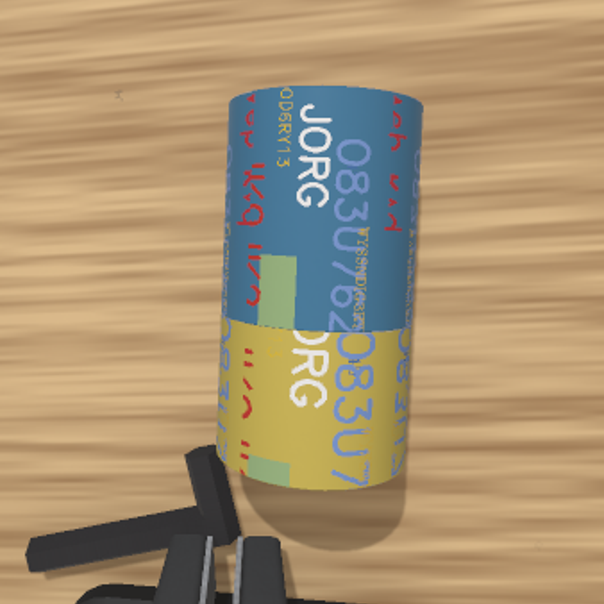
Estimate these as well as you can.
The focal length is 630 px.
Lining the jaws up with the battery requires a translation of 15 mm to the right and 65 mm up.
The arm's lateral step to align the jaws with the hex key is 16 mm to the left.
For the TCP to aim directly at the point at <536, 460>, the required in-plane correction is 60 mm to the right and 20 mm up.
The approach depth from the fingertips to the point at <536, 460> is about 10 mm.
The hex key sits 126 mm from the camera.
